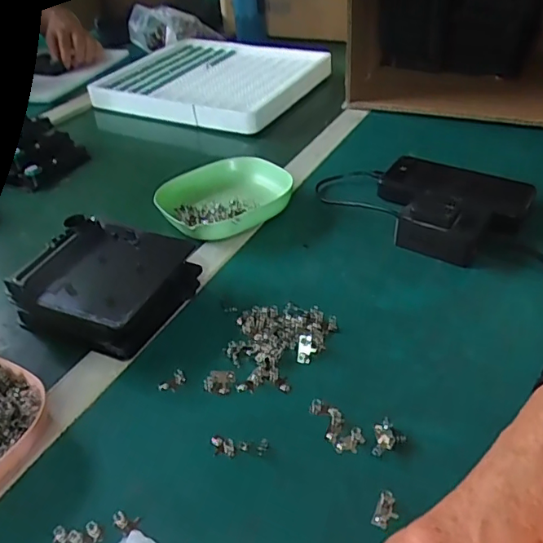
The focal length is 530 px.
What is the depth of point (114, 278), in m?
0.447
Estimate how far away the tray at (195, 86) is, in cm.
88.0
